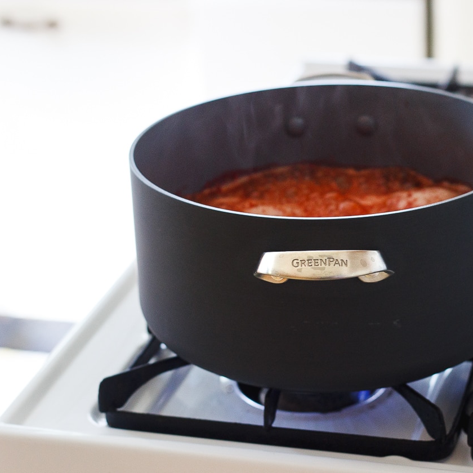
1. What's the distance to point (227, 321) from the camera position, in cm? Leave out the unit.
75.2
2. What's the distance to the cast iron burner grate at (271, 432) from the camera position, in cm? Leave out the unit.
79.0
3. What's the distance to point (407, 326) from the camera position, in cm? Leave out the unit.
74.6
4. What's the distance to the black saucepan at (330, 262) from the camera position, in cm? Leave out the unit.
71.5
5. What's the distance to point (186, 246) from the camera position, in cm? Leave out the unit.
74.8
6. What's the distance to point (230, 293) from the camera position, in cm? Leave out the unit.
74.3
